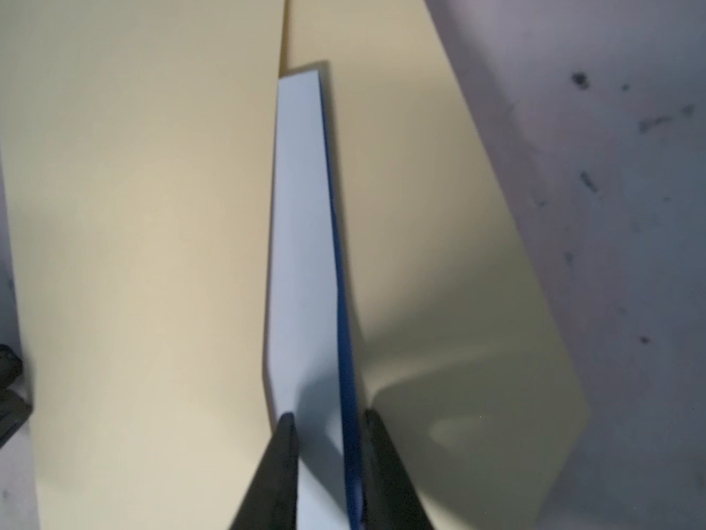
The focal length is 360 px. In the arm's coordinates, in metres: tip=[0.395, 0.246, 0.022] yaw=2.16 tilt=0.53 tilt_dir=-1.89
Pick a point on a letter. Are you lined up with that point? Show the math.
Letter: pixel (302, 250)
Spot straight below the gripper: (321, 429)
Offset right in the image: about -0.005 m
Offset up in the image: about 0.044 m
Image right, in the arm's axes = (cos(yaw), sin(yaw)) = (cos(2.16), sin(2.16)) = (-0.556, 0.831)
Image up, in the arm's axes = (-sin(yaw), cos(yaw)) = (-0.831, -0.556)
Move = offset right * image right + offset up * image up = -0.005 * (-0.556, 0.831) + 0.044 * (-0.831, -0.556) = (-0.034, -0.029) m
New position = tip + move = (0.395, 0.246) + (-0.034, -0.029) = (0.361, 0.217) m
Length of the move = sqrt((-0.034)^2 + (-0.029)^2) = 0.045 m
Lined up (within 0.02 m)? 0.045 >= 0.02, so no
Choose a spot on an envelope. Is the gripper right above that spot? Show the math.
Envelope: pixel (146, 222)
Spot straight below the gripper: (321, 429)
Offset right in the image: about -0.058 m
Offset up in the image: about 0.051 m
Image right, in the arm's axes = (cos(yaw), sin(yaw)) = (cos(2.16), sin(2.16)) = (-0.556, 0.831)
Image up, in the arm's axes = (-sin(yaw), cos(yaw)) = (-0.831, -0.556)
Move = offset right * image right + offset up * image up = -0.058 * (-0.556, 0.831) + 0.051 * (-0.831, -0.556) = (-0.010, -0.077) m
New position = tip + move = (0.395, 0.246) + (-0.010, -0.077) = (0.385, 0.169) m
Length of the move = sqrt((-0.010)^2 + (-0.077)^2) = 0.078 m
Lined up (within 0.02 m)? 0.078 >= 0.02, so no
